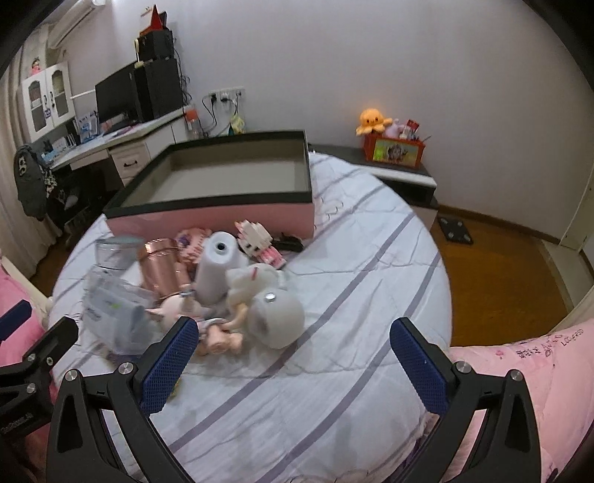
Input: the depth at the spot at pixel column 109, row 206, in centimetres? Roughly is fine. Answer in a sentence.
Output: Along the camera's viewing axis, the spot at pixel column 109, row 206 is 24 centimetres out.
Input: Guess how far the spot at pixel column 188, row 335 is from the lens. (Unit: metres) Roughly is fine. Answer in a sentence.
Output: Looking through the camera, the spot at pixel column 188, row 335 is about 0.10 metres away.
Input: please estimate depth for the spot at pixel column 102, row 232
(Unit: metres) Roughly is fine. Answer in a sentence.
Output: The spot at pixel column 102, row 232 has a depth from the camera of 0.28 metres.
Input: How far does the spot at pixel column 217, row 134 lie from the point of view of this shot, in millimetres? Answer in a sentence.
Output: In camera coordinates, the spot at pixel column 217, row 134 has a depth of 1307 millimetres.
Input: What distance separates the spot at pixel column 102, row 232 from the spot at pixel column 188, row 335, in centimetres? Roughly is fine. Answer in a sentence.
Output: Between the spot at pixel column 102, row 232 and the spot at pixel column 188, row 335, the distance is 33 centimetres.
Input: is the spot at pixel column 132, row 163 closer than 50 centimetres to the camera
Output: no
